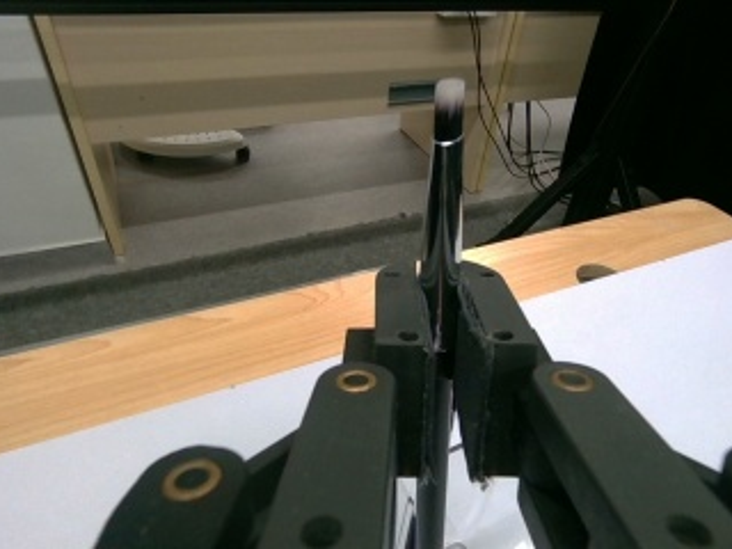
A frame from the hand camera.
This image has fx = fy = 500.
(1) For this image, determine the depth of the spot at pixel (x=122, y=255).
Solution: 53.4 inches
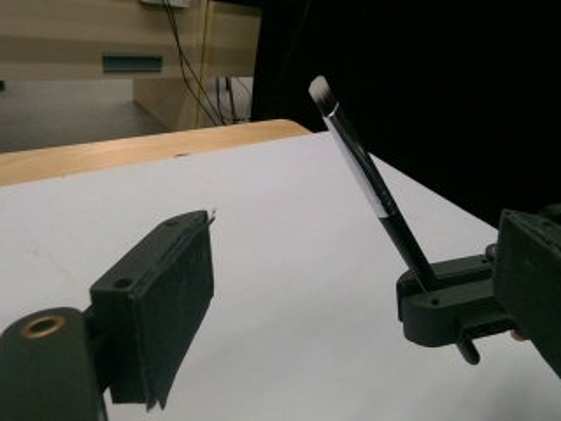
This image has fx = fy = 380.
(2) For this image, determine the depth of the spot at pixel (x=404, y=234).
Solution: 4.9 inches
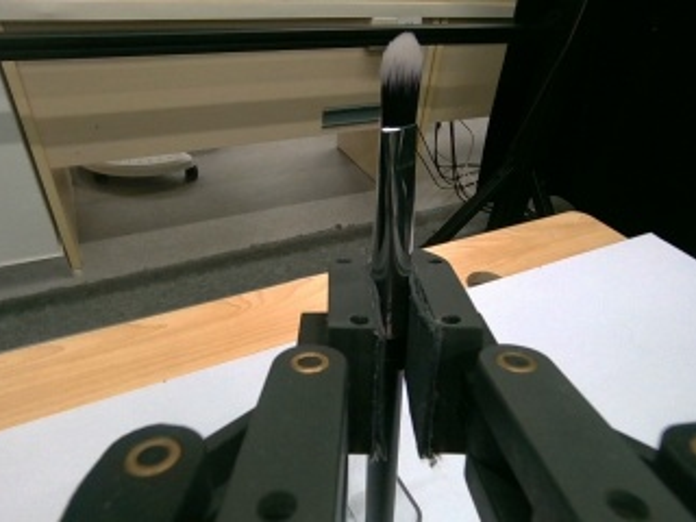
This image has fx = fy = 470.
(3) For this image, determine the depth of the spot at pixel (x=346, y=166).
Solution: 81.9 inches
